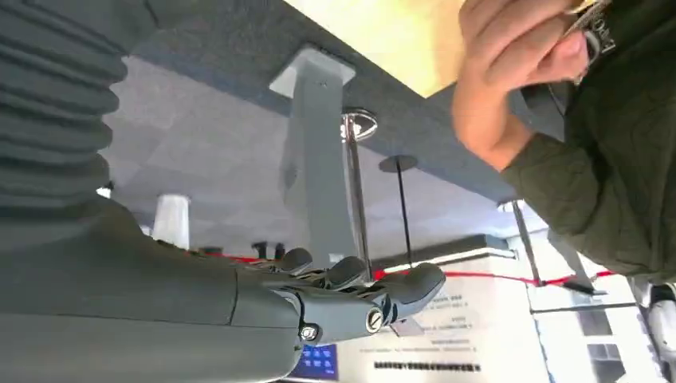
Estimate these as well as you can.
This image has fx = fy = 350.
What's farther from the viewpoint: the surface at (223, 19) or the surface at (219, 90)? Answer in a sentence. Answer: Of the surface at (223, 19) and the surface at (219, 90), the one farther from the camera is the surface at (219, 90).
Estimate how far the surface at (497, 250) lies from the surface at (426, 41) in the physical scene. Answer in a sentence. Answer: The distance separating the surface at (426, 41) and the surface at (497, 250) is roughly 4.69 m.
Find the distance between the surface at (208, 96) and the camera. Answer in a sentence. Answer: The surface at (208, 96) lies at roughly 1.61 m from the camera.
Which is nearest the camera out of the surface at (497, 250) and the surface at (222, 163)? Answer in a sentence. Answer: The surface at (497, 250) and the surface at (222, 163) differ in depth, and the closer of them is the surface at (222, 163).
